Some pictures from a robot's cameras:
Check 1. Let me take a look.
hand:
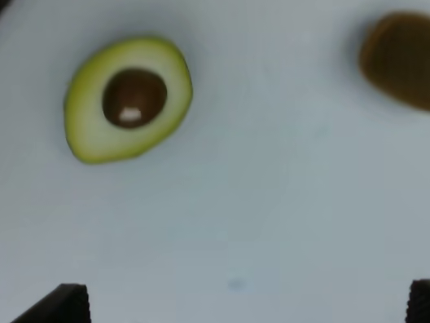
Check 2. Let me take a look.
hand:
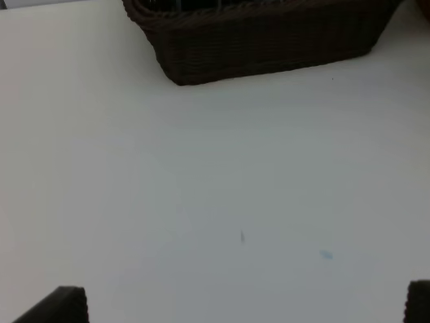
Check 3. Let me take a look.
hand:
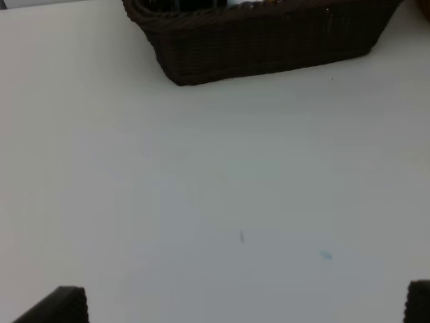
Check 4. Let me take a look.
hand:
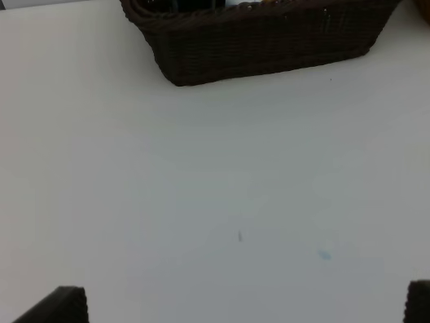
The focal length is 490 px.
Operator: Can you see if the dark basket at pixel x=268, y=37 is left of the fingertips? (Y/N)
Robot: N
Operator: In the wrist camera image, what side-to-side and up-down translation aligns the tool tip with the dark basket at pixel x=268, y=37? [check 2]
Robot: 3.6 centimeters to the right; 1.1 centimeters up
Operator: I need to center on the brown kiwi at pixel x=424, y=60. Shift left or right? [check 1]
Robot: Right
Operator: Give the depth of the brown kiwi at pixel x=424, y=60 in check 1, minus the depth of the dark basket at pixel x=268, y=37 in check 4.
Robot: -20.4 centimeters
